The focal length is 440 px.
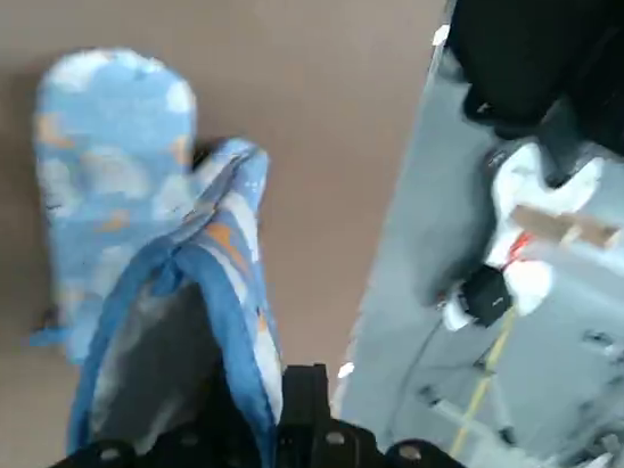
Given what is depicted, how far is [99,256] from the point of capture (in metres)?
0.36

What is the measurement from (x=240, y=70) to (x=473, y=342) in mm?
2381

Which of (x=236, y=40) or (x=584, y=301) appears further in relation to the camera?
(x=584, y=301)

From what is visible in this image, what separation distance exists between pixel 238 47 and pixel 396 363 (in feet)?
6.49

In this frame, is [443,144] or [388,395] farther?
[388,395]

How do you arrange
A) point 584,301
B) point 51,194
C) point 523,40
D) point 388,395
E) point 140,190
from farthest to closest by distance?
point 584,301
point 388,395
point 523,40
point 140,190
point 51,194

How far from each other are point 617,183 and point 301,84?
2665 mm

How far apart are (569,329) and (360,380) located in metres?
1.99

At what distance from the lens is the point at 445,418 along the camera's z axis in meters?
2.62

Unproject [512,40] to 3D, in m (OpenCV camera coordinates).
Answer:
(0.451, -0.435, 1.005)

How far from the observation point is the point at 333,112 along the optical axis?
444mm

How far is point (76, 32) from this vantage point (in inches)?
11.99

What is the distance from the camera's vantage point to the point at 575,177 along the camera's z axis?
2.05 meters

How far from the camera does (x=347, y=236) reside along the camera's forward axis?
52.2cm

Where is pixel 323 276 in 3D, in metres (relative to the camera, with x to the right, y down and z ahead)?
(0.014, 0.051, 0.527)

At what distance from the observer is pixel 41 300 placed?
36.0 centimetres

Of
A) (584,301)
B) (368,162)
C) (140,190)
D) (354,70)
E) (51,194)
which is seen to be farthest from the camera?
(584,301)

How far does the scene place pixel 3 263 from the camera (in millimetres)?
334

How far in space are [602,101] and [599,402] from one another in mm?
4390

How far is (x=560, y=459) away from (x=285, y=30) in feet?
17.41

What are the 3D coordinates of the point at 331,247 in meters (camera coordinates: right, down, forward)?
(0.023, 0.016, 0.515)

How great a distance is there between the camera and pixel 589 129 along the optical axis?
1.11 meters

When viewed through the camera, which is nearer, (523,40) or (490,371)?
(523,40)
